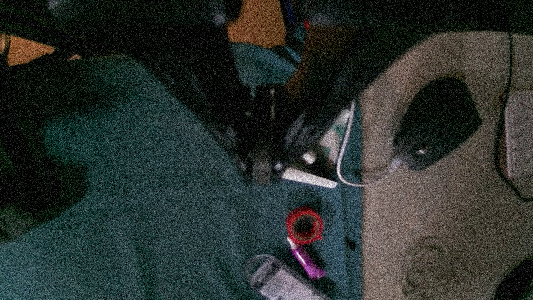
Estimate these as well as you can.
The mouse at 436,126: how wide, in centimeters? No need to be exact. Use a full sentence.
The estimated width of the mouse at 436,126 is 8 centimeters.
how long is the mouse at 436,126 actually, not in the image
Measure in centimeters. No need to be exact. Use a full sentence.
The length of the mouse at 436,126 is about 11 centimeters.
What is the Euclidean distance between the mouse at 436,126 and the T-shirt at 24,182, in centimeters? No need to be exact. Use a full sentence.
Going straight from the mouse at 436,126 to the T-shirt at 24,182 covers 49 centimeters.
